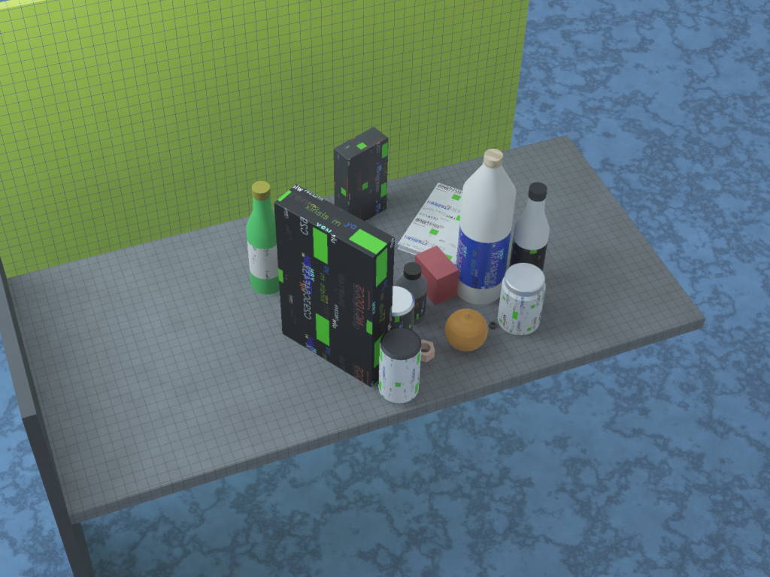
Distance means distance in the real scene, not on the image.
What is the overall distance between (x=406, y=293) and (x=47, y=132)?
2.550 feet

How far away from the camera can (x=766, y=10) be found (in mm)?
4237

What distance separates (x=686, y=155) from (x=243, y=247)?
1.899 meters

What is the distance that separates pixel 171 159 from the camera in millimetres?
2459

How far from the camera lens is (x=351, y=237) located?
184.3 cm

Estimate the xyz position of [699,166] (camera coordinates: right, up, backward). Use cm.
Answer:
(93.9, 36.5, -368.8)

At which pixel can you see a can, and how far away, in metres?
[399, 365], 1.948 metres

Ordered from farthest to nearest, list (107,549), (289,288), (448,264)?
(107,549) > (448,264) > (289,288)

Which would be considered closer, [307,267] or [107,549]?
[307,267]

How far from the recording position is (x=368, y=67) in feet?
8.152

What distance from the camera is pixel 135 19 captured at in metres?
2.199

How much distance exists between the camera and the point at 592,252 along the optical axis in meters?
2.268

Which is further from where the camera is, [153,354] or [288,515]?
[288,515]

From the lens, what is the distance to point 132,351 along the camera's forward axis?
208.9cm

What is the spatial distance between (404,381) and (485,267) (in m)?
0.264

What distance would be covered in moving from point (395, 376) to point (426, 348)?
0.147 metres

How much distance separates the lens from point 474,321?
6.771ft

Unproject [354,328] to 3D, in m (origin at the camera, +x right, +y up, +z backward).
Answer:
(-0.049, -0.064, -1.968)
